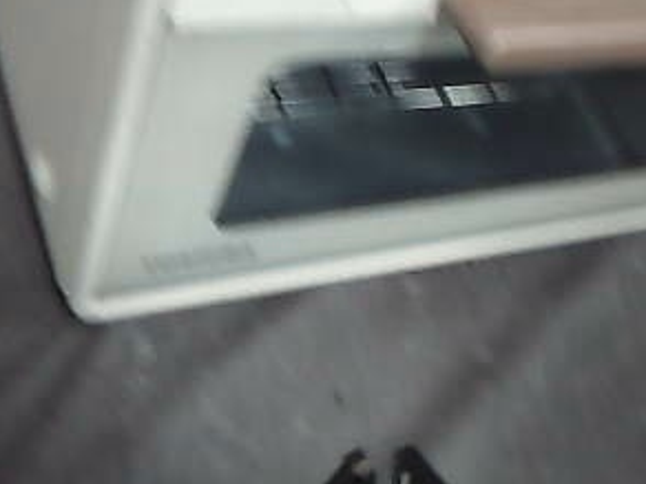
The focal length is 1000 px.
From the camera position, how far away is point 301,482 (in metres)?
0.38

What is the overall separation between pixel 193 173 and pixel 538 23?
11.1 centimetres

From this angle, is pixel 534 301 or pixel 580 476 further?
pixel 534 301

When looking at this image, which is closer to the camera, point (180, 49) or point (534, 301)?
point (180, 49)

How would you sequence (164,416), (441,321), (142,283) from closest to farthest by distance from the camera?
1. (142,283)
2. (164,416)
3. (441,321)

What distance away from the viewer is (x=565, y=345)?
1.468ft

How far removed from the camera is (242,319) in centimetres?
40.8

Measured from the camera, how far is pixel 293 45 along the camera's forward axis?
26.7cm

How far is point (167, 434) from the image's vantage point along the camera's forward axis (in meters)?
0.37

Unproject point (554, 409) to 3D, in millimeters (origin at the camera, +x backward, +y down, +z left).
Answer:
(-425, 72, -99)

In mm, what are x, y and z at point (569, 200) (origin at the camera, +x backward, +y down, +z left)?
(-432, -18, -107)

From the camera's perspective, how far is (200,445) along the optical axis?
1.221 ft

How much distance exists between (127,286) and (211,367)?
5.9 cm

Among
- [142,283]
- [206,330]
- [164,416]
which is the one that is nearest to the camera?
[142,283]

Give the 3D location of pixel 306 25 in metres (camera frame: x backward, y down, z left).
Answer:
(-0.261, -0.056, 0.004)

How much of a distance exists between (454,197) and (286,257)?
7.3 cm

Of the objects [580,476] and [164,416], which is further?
[580,476]

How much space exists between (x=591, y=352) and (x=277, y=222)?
0.586 feet

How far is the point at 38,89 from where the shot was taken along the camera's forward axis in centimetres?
35.0

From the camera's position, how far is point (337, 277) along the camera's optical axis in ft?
1.32

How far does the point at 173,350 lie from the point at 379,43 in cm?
16.6

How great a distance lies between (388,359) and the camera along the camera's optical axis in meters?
0.42

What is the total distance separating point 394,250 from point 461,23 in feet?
0.52
